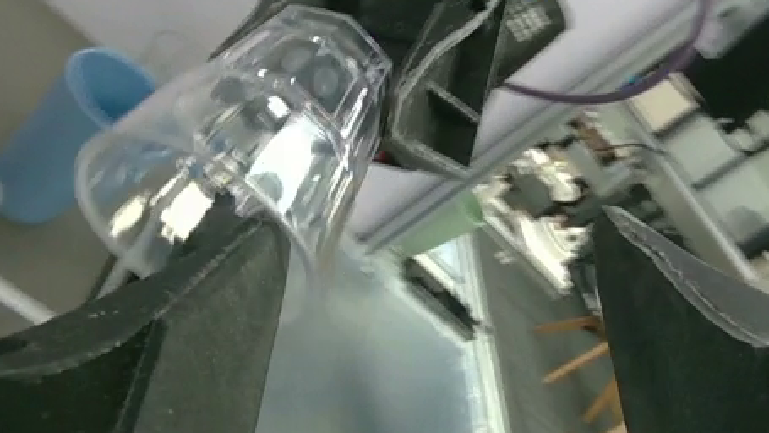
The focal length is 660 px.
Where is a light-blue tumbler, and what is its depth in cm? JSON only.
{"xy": [54, 137], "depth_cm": 45.4}
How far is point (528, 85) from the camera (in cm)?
83.7
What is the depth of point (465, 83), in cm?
25.9
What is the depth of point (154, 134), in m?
0.141
